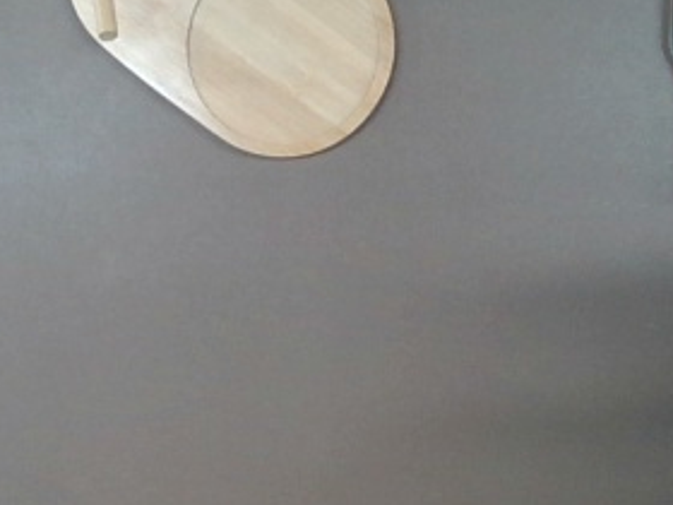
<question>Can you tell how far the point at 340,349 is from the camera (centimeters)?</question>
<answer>I'd say 61.8 centimeters.</answer>
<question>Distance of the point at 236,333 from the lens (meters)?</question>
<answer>0.613 meters, roughly.</answer>
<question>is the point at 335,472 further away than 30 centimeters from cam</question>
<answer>Yes.</answer>
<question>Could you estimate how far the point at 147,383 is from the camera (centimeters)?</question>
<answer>61.2 centimeters from the camera.</answer>
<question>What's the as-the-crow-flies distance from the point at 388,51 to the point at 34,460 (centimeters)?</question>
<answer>That's roughly 35.5 centimeters.</answer>
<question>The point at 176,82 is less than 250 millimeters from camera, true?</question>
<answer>No.</answer>
